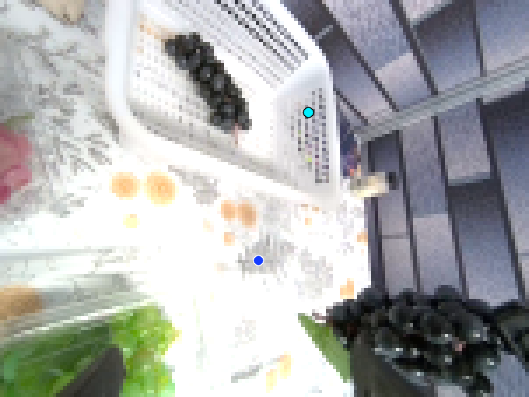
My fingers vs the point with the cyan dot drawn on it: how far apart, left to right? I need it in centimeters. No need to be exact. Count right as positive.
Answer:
13
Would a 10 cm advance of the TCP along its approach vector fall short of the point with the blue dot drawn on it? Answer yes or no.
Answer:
Yes
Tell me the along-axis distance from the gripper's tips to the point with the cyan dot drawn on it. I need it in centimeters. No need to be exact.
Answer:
40
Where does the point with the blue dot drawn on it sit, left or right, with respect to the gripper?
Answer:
right
